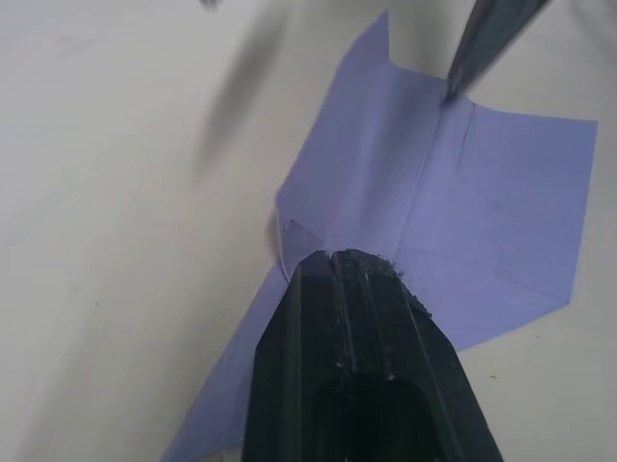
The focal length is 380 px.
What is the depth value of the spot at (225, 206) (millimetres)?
117
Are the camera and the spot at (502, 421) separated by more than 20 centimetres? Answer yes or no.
no
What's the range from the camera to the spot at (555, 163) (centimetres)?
12
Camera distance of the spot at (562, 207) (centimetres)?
11
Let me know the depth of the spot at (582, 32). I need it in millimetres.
170
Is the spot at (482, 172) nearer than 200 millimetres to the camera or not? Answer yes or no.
yes
